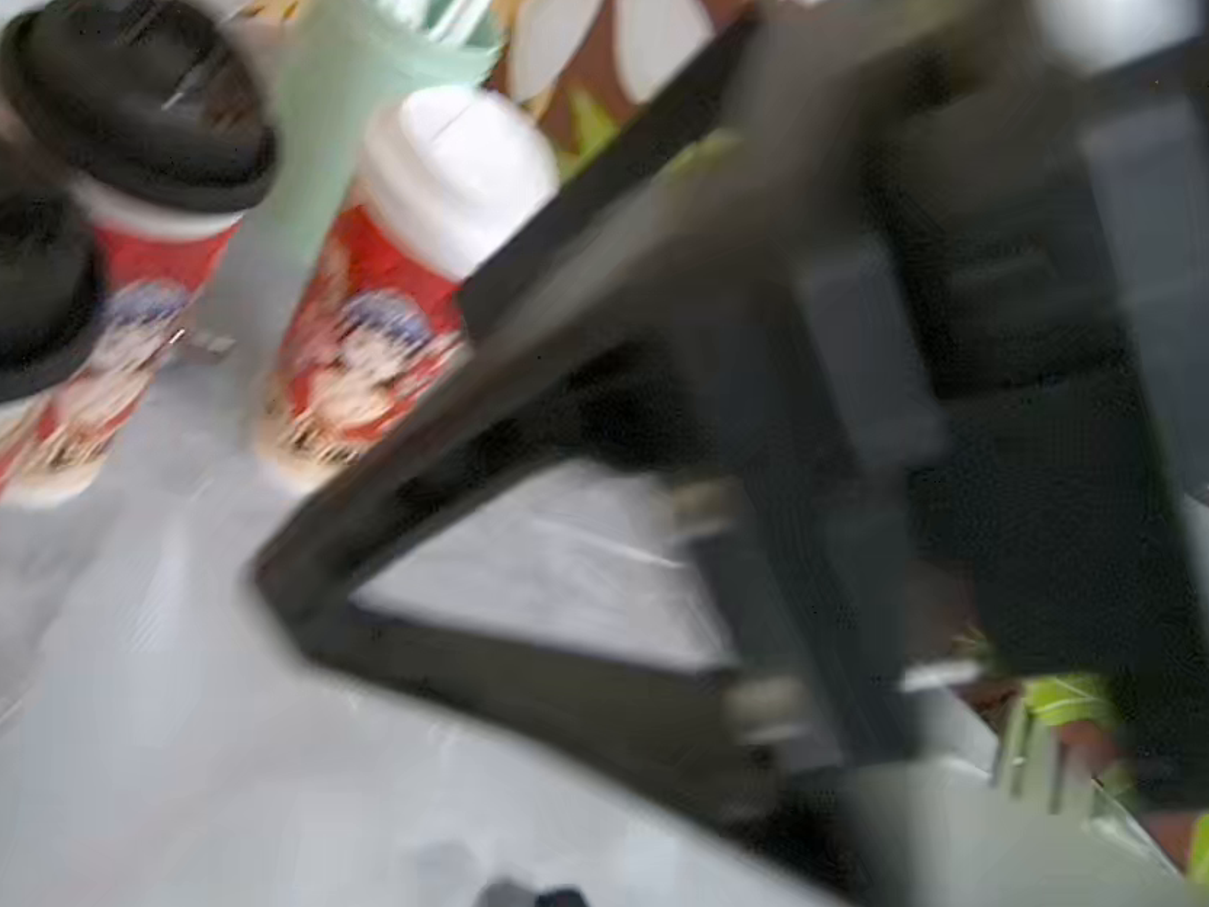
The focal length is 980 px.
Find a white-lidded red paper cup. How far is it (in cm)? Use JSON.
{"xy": [451, 179], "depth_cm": 36.8}
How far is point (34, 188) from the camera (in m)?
0.241
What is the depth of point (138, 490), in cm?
42.7
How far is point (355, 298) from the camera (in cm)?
40.0
